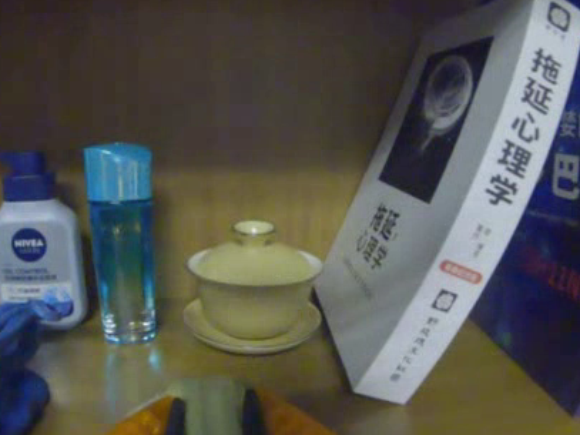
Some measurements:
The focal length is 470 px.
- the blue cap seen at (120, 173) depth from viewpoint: 24.5 cm.
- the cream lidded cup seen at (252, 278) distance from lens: 25.1 cm.
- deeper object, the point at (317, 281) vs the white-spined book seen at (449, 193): The point at (317, 281).
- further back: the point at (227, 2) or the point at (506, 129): The point at (227, 2).
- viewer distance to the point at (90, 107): 31.2 cm.
